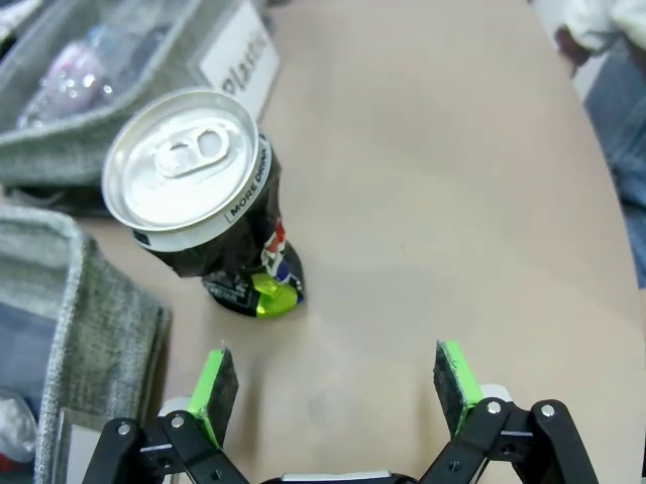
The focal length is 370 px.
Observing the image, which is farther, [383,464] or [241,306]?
[241,306]

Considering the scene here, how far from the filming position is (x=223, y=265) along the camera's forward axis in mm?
127

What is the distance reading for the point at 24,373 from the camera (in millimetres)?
175

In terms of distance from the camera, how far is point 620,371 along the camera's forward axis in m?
0.183

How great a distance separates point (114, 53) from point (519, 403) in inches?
14.97

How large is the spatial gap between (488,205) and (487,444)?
0.664 ft

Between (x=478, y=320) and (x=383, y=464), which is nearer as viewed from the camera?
(x=383, y=464)

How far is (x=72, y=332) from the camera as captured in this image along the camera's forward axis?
0.386ft

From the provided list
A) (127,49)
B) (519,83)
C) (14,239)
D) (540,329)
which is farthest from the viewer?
(519,83)

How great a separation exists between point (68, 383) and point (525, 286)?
0.256m

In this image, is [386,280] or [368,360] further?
[386,280]

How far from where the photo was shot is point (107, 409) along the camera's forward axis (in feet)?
0.446

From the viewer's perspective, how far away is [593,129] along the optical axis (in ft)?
0.968

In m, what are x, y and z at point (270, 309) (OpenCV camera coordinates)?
(-0.029, 0.033, 0.197)

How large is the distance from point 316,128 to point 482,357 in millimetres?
206

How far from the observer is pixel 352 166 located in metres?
0.262

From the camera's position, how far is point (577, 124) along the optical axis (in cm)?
29.7

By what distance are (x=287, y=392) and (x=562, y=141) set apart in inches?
12.43

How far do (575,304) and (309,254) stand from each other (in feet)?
0.610

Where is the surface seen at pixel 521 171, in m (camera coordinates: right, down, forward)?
(0.159, -0.062, 0.263)

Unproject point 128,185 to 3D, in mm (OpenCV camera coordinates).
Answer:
(-61, -20, 104)

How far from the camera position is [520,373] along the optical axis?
190 millimetres

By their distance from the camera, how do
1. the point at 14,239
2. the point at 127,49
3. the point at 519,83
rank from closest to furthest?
the point at 14,239, the point at 127,49, the point at 519,83
